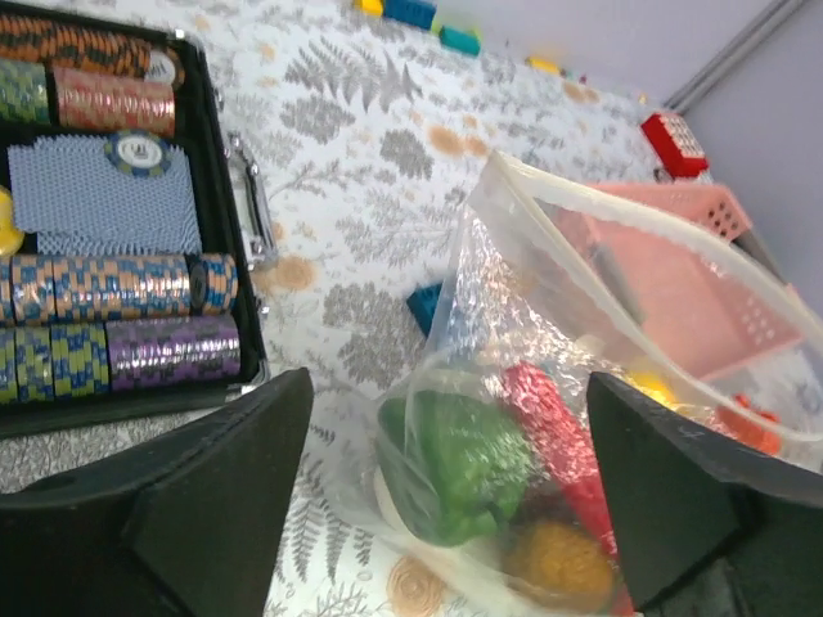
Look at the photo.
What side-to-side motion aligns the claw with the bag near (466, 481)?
0.7 cm to the right
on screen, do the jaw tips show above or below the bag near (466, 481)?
above
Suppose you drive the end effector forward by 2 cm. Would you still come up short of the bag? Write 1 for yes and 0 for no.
1
